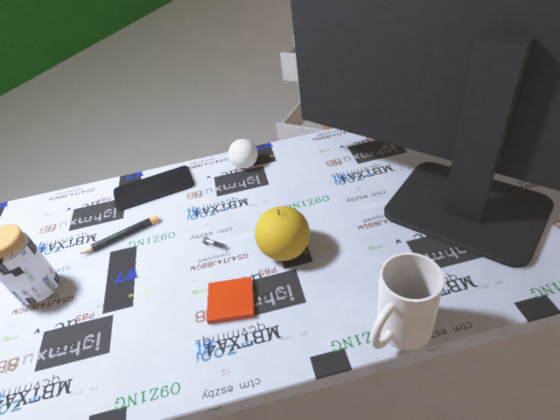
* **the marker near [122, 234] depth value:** 27.9 inches
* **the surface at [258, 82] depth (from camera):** 97.2 inches
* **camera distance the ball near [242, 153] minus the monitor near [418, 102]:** 7.3 inches
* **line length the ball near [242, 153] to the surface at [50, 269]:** 14.7 inches
